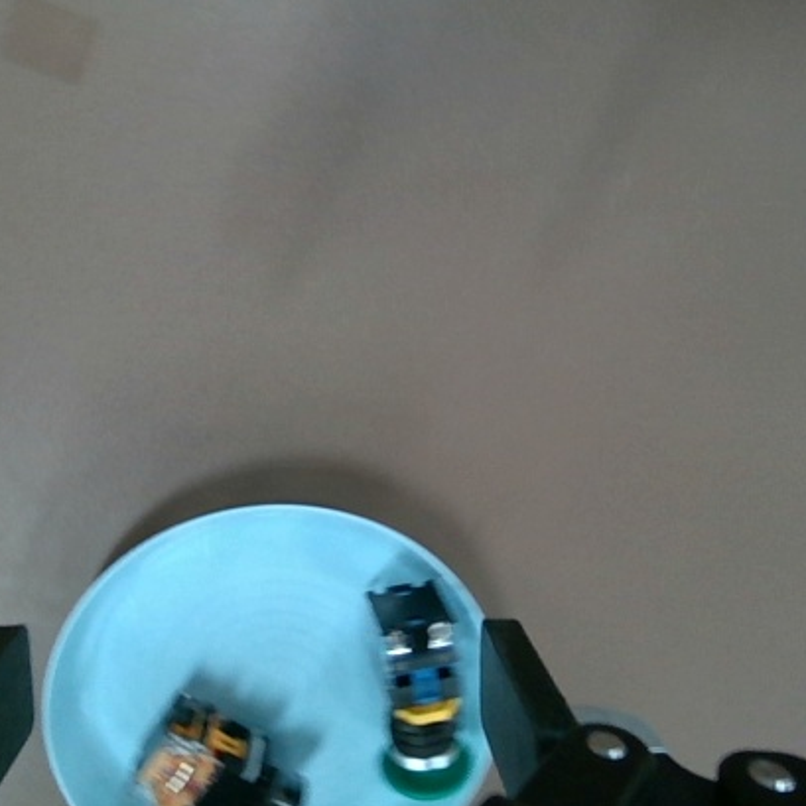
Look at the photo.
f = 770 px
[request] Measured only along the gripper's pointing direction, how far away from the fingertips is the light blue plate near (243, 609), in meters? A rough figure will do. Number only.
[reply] 0.15
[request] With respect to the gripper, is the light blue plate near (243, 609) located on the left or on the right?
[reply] left
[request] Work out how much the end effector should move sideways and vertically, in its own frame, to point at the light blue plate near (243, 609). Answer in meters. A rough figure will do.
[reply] left: 0.02, then down: 0.06
